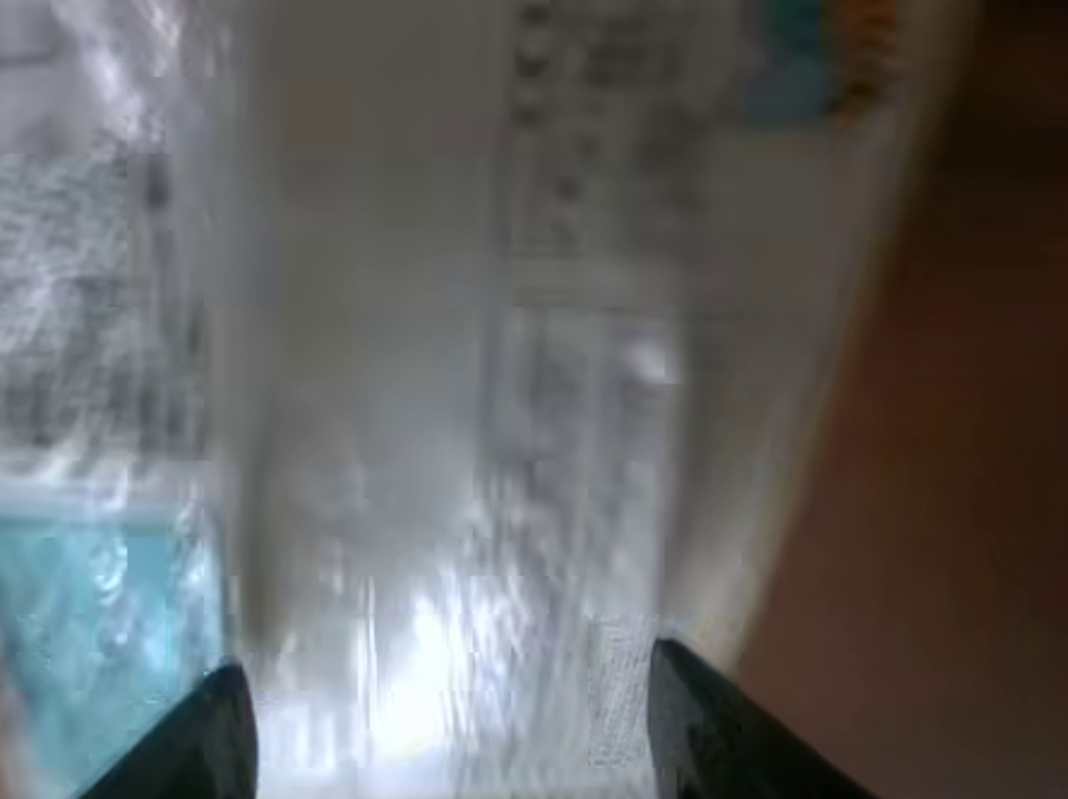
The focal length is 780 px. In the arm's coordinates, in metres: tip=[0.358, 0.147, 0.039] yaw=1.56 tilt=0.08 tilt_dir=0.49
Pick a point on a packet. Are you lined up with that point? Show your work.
Packet: at (459, 361)
Spot straight below the gripper: (417, 496)
Offset right in the image ≈ 0.007 m
Offset up in the image ≈ 0.026 m
Image right, in the arm's axes = (cos(yaw), sin(yaw)) = (cos(1.56), sin(1.56)) = (0.011, 1.000)
Image up, in the arm's axes = (-sin(yaw), cos(yaw)) = (-1.000, 0.011)
Move = offset right * image right + offset up * image up = 0.007 * (0.011, 1.000) + 0.026 * (-1.000, 0.011) = (-0.026, 0.007) m
Target = tip + move = (0.358, 0.147) + (-0.026, 0.007) = (0.332, 0.154) m
Distance to move = sqrt((-0.026)^2 + 0.007^2) = 0.027 m
Lined up (within 0.02 m)? 0.027 >= 0.02, so no
